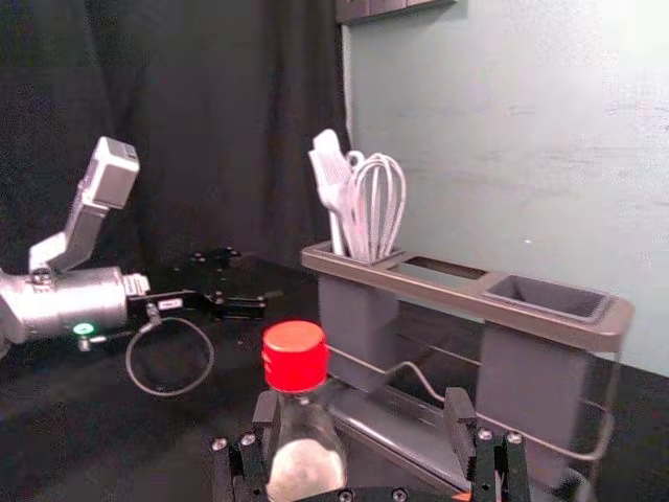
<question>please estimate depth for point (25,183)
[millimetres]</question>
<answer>683 mm</answer>
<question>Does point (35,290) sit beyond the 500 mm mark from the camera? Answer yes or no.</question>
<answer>no</answer>
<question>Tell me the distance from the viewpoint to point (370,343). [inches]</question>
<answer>13.5 in</answer>
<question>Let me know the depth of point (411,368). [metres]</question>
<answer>0.460 m</answer>
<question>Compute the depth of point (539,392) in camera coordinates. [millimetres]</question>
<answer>250 mm</answer>
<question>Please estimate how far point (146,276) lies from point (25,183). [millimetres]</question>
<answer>451 mm</answer>
